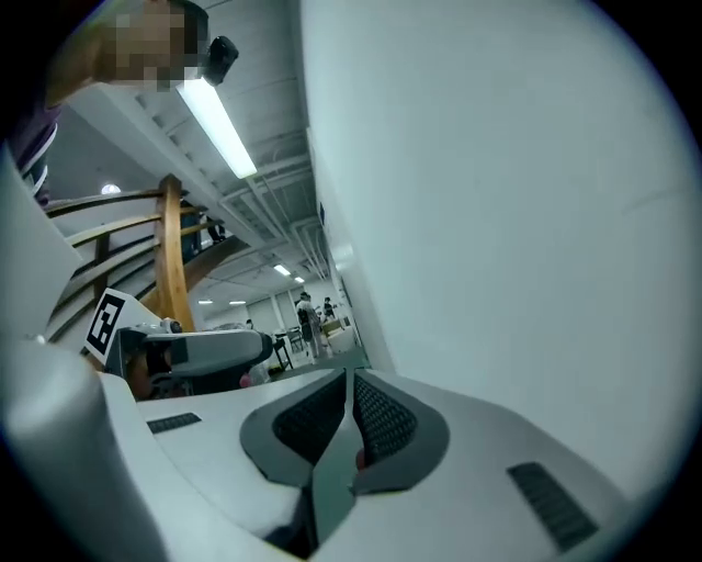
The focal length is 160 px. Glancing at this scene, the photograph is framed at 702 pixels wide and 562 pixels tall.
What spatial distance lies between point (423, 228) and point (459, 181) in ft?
0.424

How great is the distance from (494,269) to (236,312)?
20.446ft

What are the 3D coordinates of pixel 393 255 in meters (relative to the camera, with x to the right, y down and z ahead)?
(0.131, -0.087, 0.496)

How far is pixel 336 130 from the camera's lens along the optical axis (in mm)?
532

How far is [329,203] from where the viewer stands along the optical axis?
1.153 metres

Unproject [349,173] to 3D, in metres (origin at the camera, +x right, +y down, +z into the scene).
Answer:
(-0.005, -0.440, 0.593)

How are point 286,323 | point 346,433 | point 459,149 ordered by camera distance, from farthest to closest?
point 286,323, point 346,433, point 459,149

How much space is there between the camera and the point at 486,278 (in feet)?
0.699

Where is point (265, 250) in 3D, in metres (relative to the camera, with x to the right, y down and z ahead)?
(-1.749, -0.672, 3.160)

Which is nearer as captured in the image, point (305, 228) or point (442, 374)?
point (442, 374)

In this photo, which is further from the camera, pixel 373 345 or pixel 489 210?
pixel 373 345

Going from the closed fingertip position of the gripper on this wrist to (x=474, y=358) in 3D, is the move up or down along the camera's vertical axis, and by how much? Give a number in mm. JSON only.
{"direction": "down", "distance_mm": 105}

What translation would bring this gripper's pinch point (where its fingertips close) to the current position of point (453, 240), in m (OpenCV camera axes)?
(0.186, -0.127, 0.149)

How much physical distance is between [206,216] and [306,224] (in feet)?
4.889

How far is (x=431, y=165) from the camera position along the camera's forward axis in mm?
228

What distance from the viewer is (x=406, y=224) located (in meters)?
0.373

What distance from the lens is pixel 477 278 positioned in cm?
23.1

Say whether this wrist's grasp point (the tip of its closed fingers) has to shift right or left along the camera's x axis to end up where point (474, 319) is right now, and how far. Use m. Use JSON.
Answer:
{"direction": "right", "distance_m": 0.238}

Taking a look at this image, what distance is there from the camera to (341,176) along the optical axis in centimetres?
68.9

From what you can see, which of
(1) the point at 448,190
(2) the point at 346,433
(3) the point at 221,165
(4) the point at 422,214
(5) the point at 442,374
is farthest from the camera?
(3) the point at 221,165

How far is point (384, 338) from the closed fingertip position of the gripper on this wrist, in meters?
0.889

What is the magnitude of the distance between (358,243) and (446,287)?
1.862ft

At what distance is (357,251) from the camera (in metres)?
0.881

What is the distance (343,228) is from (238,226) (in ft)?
6.575

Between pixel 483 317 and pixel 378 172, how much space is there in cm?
42.0

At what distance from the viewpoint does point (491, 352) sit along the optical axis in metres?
0.232

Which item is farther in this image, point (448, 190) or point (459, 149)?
point (448, 190)
